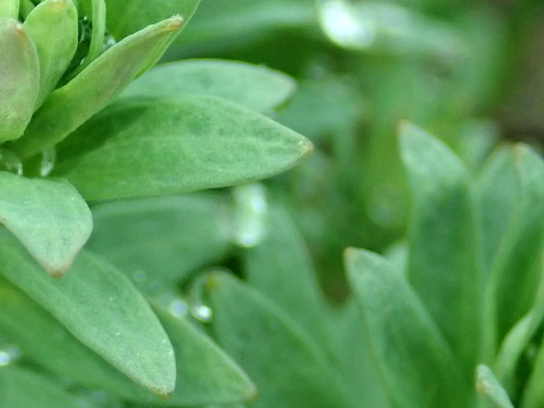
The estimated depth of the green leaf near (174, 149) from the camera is 17.4 cm.
